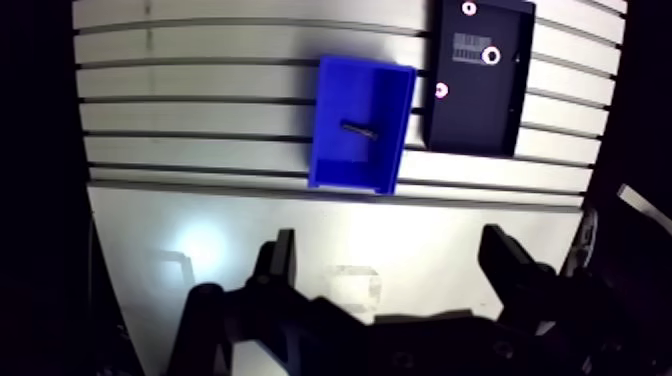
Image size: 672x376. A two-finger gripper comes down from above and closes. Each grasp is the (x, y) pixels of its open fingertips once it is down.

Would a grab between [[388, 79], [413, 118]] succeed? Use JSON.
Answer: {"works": false, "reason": "slips"}

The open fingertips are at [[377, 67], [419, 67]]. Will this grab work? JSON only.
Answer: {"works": false, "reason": "finger_hits_object"}

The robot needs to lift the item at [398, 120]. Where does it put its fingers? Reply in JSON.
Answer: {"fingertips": [[376, 123], [416, 124]]}

